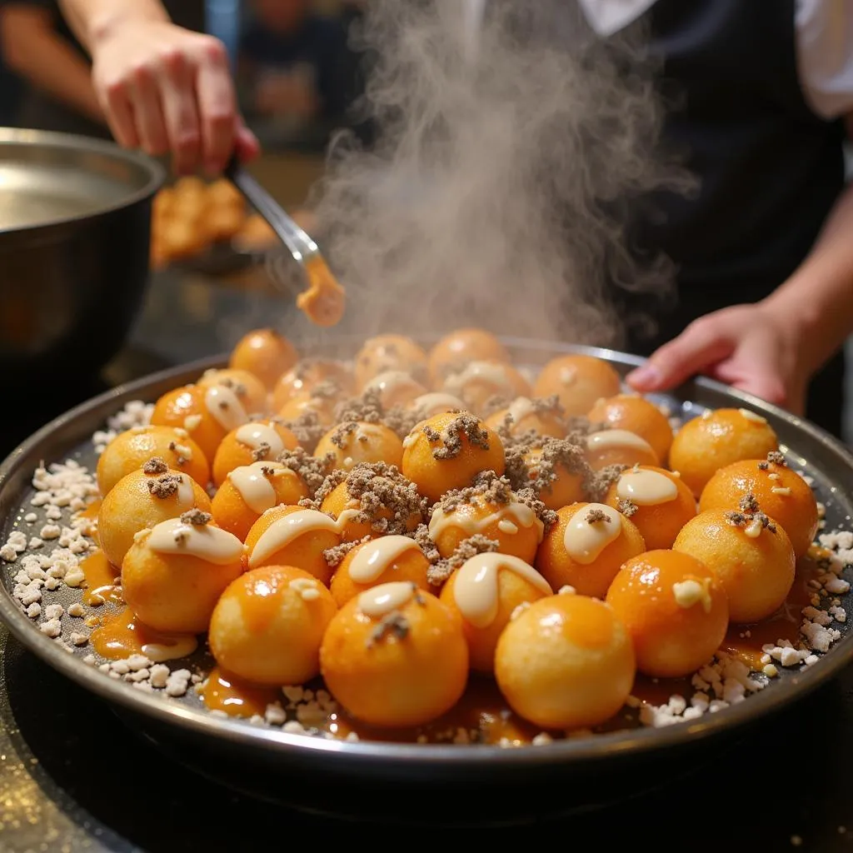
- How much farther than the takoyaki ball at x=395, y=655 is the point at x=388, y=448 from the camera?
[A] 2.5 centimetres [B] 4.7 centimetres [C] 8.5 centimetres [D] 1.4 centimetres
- C
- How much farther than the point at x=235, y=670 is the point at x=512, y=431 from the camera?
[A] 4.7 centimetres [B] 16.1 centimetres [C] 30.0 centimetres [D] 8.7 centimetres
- D
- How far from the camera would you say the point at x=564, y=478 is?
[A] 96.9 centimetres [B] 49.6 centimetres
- B
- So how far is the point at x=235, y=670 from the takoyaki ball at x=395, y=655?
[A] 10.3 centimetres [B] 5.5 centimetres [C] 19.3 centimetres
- B
